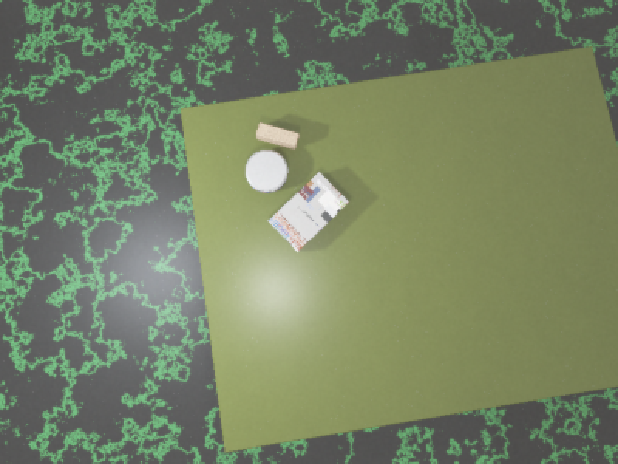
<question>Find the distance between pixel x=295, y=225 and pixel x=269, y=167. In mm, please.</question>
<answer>126</answer>
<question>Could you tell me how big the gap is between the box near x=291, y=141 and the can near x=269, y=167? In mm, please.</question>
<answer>20</answer>
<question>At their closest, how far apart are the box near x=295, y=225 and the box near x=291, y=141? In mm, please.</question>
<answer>71</answer>
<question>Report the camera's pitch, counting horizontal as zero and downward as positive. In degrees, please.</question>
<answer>86</answer>
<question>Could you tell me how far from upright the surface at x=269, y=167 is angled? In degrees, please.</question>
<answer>90</answer>
